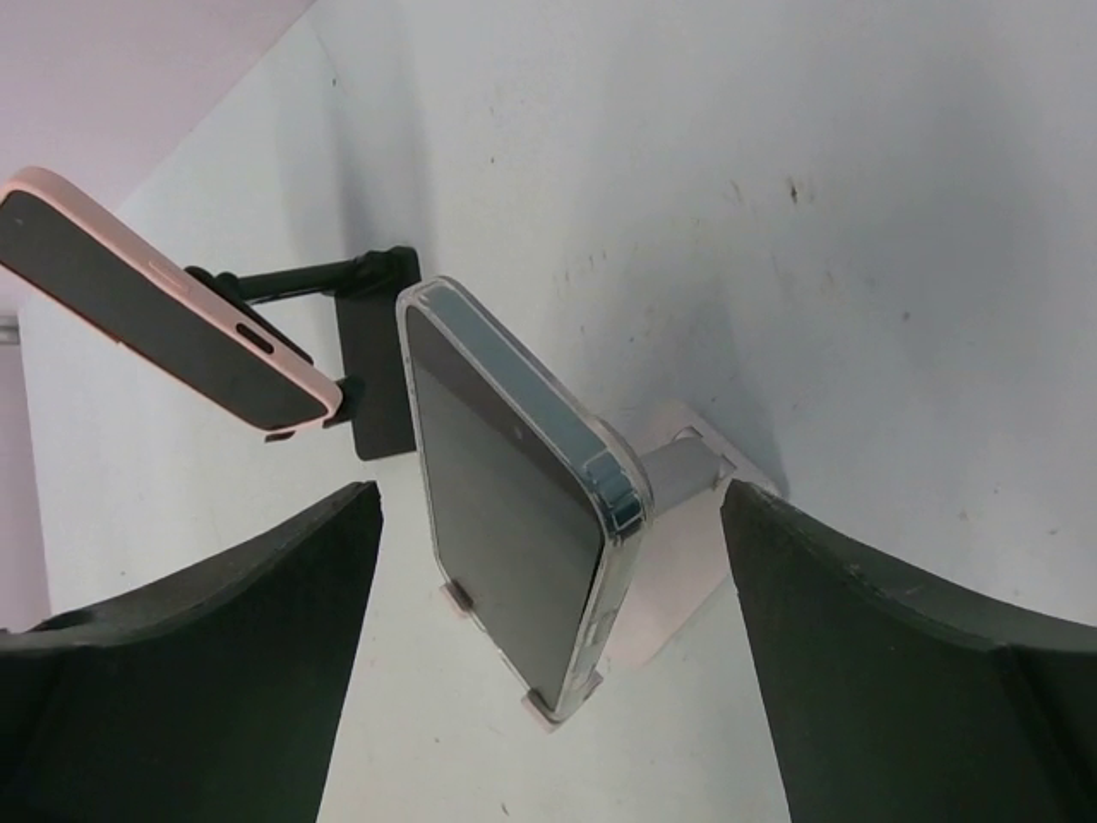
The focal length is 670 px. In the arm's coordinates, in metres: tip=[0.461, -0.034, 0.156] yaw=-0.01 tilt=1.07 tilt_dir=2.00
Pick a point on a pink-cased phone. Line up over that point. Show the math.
Pink-cased phone: at (47, 187)
Spot straight below the gripper: (550, 492)
Offset right in the picture ~ -0.191 m
Offset up in the picture ~ 0.102 m
Picture right, in the arm's axes = (cos(yaw), sin(yaw)) = (cos(-0.01), sin(-0.01)) = (1.000, -0.010)
Picture up, in the arm's axes = (-sin(yaw), cos(yaw)) = (0.010, 1.000)
Move = offset right * picture right + offset up * picture up = -0.191 * (1.000, -0.010) + 0.102 * (0.010, 1.000) = (-0.190, 0.104) m
New position = tip + move = (0.461, -0.034) + (-0.190, 0.104) = (0.271, 0.070) m
Distance to move = sqrt((-0.190)**2 + 0.104**2) = 0.217 m
Lined up already (within 0.02 m)? 0.217 >= 0.02, so no
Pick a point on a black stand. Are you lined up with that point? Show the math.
Black stand: at (364, 283)
Spot straight below the gripper: (550, 492)
Offset right in the picture ~ -0.219 m
Offset up in the picture ~ 0.098 m
Picture right, in the arm's axes = (cos(yaw), sin(yaw)) = (cos(-0.01), sin(-0.01)) = (1.000, -0.010)
Picture up, in the arm's axes = (-sin(yaw), cos(yaw)) = (0.010, 1.000)
Move = offset right * picture right + offset up * picture up = -0.219 * (1.000, -0.010) + 0.098 * (0.010, 1.000) = (-0.218, 0.100) m
New position = tip + move = (0.461, -0.034) + (-0.218, 0.100) = (0.243, 0.066) m
Distance to move = sqrt((-0.218)**2 + 0.100**2) = 0.240 m
Lined up (within 0.02 m)? 0.240 >= 0.02, so no
